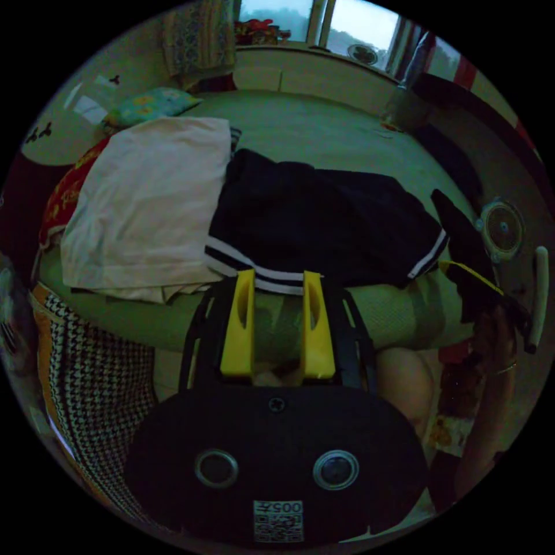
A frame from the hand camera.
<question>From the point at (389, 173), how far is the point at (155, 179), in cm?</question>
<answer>75.4 cm</answer>
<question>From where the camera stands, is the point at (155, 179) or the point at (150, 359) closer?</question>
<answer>the point at (155, 179)</answer>
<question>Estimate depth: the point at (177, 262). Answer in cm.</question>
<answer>23.9 cm</answer>
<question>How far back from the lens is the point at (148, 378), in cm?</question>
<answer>62.1 cm</answer>
